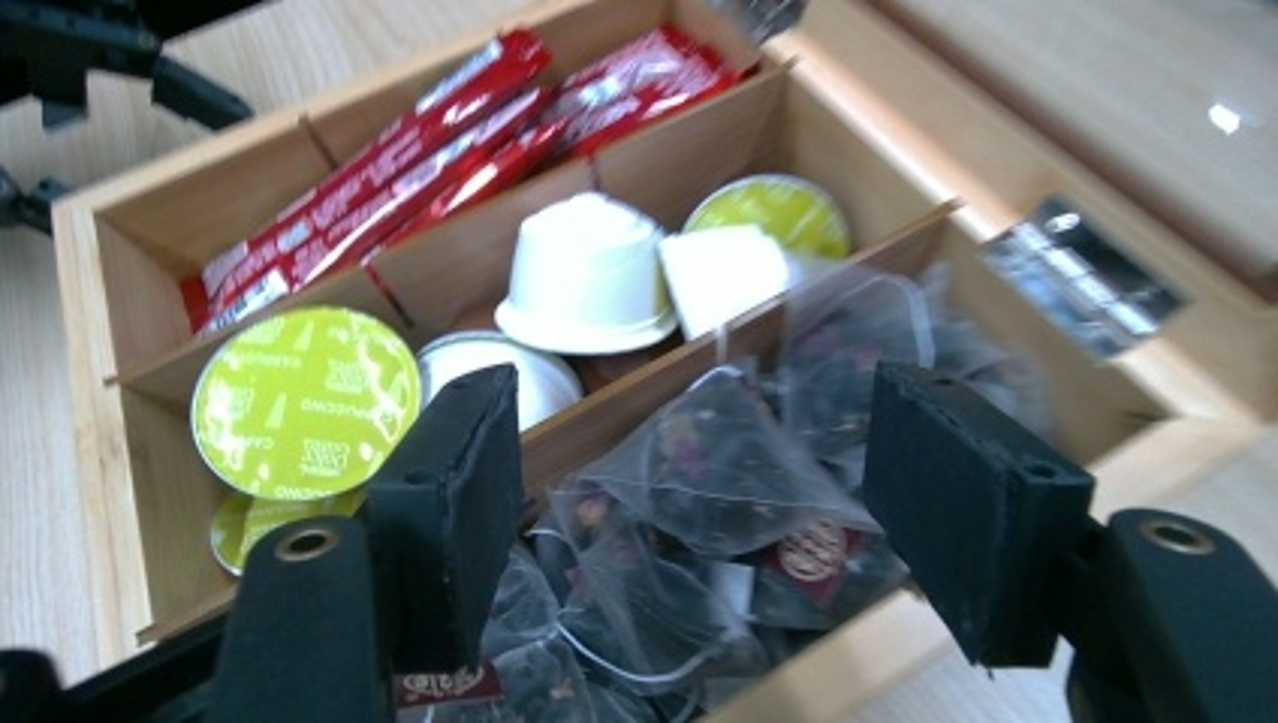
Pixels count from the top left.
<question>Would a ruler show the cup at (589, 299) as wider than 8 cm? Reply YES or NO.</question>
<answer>NO.</answer>
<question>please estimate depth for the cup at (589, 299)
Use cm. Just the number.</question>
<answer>17.1</answer>
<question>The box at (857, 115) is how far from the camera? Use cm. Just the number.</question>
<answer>18.5</answer>
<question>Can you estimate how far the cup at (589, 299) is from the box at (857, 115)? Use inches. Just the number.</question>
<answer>3.7</answer>
